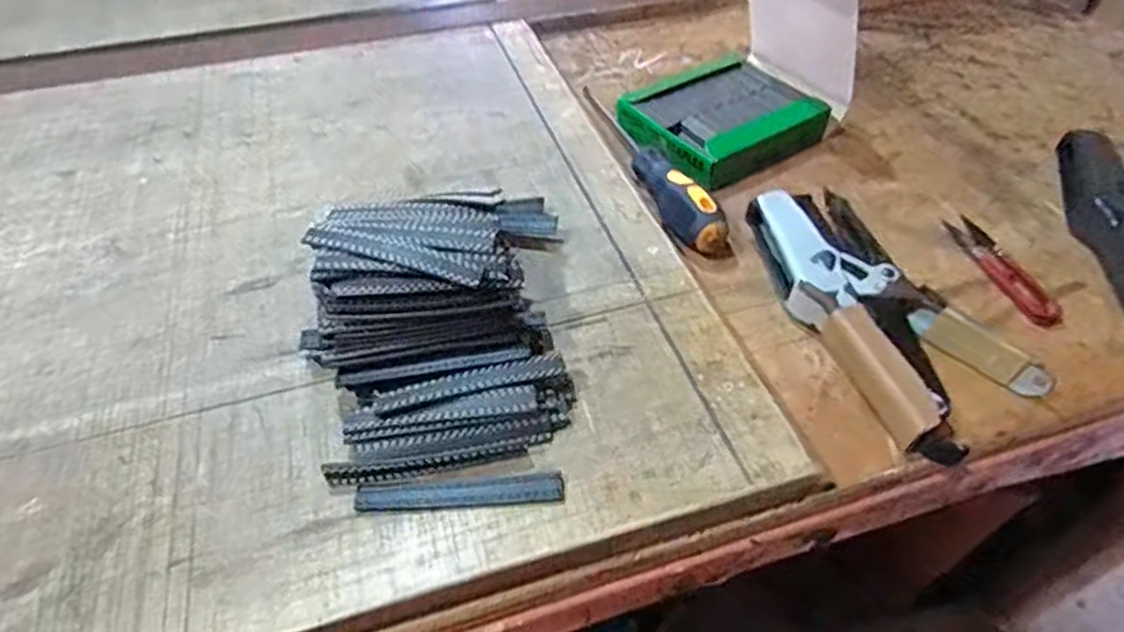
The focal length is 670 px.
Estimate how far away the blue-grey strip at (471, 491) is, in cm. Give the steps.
Opposite edges: (353, 502), (565, 486)
Actual span parallel to the image plane ≈ 9.6 cm
Span in the image = sqrt((565 - 353)^2 + (502 - 486)^2) = 213 px
Depth = focal length * actual span / span in the image = 670 * 9.6 / 213 = 30.2 cm
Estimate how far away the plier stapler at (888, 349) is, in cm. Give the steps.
Opposite edges: (781, 189), (1023, 393)
Actual span parallel to the image plane ≈ 18.5 cm
Span in the image = sqrt((1023 - 781)^2 + (393 - 189)^2) = 317 px
Depth = focal length * actual span / span in the image = 670 * 18.5 / 317 = 39.1 cm
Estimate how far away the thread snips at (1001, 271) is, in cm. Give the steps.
Opposite edges: (960, 217), (1058, 323)
Actual span parallel to the image plane ≈ 9.3 cm
Span in the image = sqrt((1058 - 960)^2 + (323 - 217)^2) = 144 px
Depth = focal length * actual span / span in the image = 670 * 9.3 / 144 = 43.3 cm
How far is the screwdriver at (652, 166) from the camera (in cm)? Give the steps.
Opposite edges: (582, 89), (730, 254)
Actual span parallel to the image plane ≈ 15.7 cm
Span in the image = sqrt((730 - 582)^2 + (254 - 89)^2) = 222 px
Depth = focal length * actual span / span in the image = 670 * 15.7 / 222 = 47.4 cm
